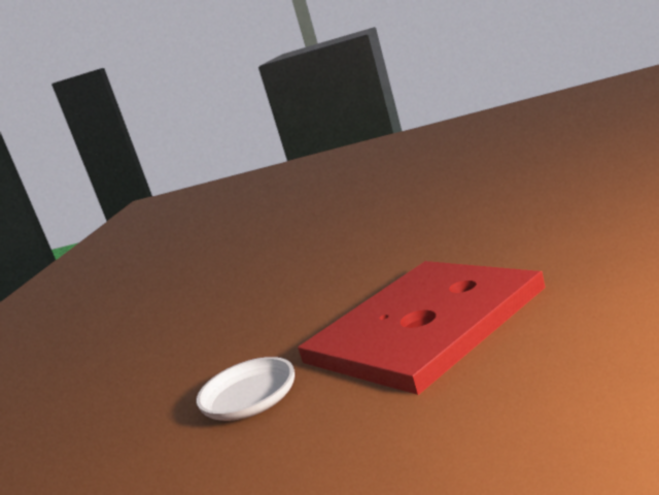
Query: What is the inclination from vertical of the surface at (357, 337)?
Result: Roughly 90 degrees.
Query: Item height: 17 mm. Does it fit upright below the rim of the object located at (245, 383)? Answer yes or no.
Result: No.
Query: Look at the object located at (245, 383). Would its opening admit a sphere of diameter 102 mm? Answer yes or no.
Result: No.
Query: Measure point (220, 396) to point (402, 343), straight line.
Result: Roughly 143 mm.
